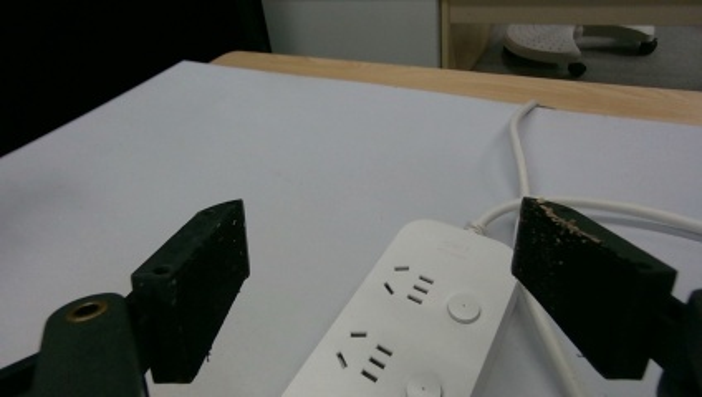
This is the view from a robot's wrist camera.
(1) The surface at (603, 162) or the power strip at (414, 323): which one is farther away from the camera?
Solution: the surface at (603, 162)
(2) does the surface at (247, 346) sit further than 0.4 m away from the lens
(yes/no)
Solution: no
